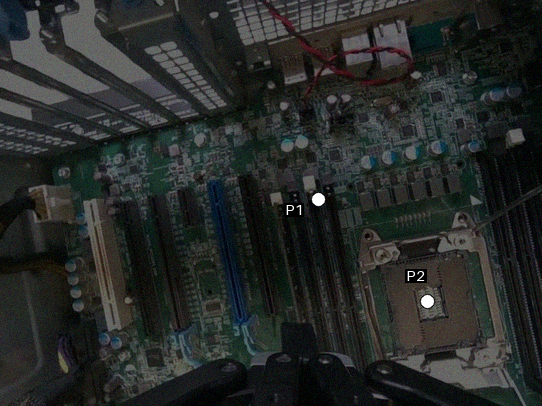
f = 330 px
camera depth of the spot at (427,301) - 203 millimetres.
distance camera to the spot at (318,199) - 210 millimetres.
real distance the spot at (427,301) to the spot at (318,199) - 92 millimetres.
